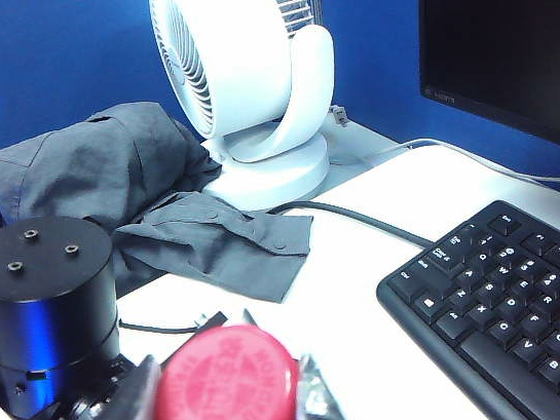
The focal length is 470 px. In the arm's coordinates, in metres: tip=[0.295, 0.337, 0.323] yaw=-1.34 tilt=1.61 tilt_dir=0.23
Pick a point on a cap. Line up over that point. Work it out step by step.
Cap: at (226, 379)
Where the gripper would land: (227, 361)
Error right in the image ≈ 0.000 m
Error up in the image ≈ -0.004 m
Image right, in the arm's axes = (cos(yaw), sin(yaw)) = (cos(-1.34), sin(-1.34)) = (0.229, -0.973)
Image up, in the arm's axes = (-sin(yaw), cos(yaw)) = (0.973, 0.229)
Move = error right × image right + error up × image up = 0.000 × (0.229, -0.973) + (-0.004) × (0.973, 0.229) = (-0.004, -0.001) m
Goal = tip + move = (0.295, 0.337) + (-0.004, -0.001) = (0.291, 0.336) m
Distance to move = √((-0.004)² + (-0.001)²) = 0.004 m
Already lined up (within 0.02 m)? 0.004 < 0.02, so yes
